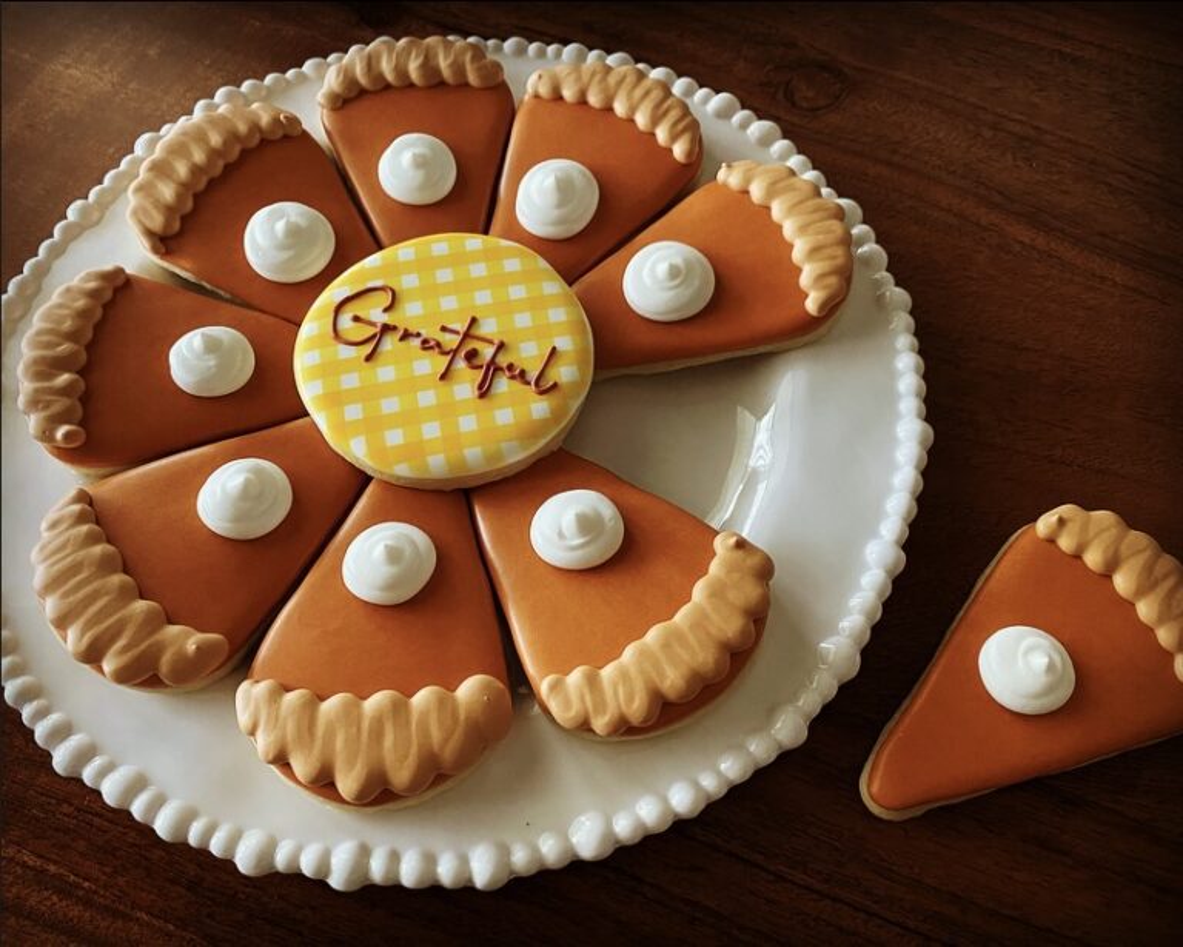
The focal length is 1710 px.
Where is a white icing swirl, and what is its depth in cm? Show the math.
Pixel: (1026, 670)
Endpoints: (983, 644), (1071, 695)
Span in pixels = √((1071 − 983)² + (695 − 644)²) = 102 px
True span ≈ 2.5 cm
Distance = focal length × true span ÷ span in pixels = 1710 × 2.5 ÷ 102 = 41.9 cm
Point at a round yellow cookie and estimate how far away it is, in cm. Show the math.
Pixel: (445, 361)
Endpoints: (298, 379), (590, 342)
Span in pixels = √((590 − 298)² + (379 − 342)²) = 294 px
True span ≈ 7.5 cm
Distance = focal length × true span ÷ span in pixels = 1710 × 7.5 ÷ 294 = 43.6 cm
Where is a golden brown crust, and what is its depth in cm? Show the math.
Pixel: (375, 733)
Endpoints: (245, 733), (507, 730)
Span in pixels = √((507 − 245)² + (733 − 730)²) = 262 px
True span ≈ 5.9 cm
Distance = focal length × true span ÷ span in pixels = 1710 × 5.9 ÷ 262 = 38.5 cm
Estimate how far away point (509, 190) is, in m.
0.47
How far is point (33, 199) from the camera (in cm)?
52.0
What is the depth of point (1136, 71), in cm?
54.7
